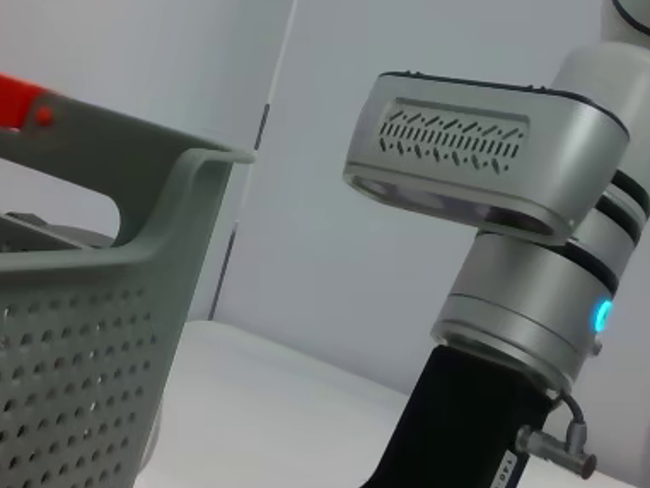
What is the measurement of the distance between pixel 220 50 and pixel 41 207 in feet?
0.728

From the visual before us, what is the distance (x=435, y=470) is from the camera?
385 millimetres

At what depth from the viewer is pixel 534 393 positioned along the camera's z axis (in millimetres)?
385

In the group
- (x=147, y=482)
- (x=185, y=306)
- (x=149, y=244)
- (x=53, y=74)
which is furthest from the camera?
(x=53, y=74)

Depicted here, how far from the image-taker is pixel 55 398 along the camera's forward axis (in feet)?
1.101

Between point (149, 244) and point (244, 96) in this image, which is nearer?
point (149, 244)

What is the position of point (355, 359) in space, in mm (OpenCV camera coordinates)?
(27, 103, 932)

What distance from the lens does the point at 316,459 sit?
2.234ft

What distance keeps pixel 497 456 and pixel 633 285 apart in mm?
517

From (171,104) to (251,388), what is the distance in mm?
227

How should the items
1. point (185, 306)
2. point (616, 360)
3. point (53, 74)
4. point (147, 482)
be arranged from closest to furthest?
point (185, 306), point (147, 482), point (53, 74), point (616, 360)

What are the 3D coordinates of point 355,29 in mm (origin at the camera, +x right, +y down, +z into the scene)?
(28, -192, 919)

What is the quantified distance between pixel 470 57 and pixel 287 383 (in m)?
0.318

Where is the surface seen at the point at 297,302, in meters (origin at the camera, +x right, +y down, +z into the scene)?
(-0.025, 0.054, 0.947)

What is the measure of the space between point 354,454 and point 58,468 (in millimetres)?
382

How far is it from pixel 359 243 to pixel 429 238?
63 millimetres

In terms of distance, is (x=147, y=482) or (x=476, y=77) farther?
(x=476, y=77)

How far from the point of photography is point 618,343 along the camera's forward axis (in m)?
0.865

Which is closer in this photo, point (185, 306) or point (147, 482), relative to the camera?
point (185, 306)

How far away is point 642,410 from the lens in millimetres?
862

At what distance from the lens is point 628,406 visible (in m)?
0.865

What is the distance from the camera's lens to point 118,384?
0.374m

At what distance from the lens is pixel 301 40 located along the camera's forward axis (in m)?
0.935
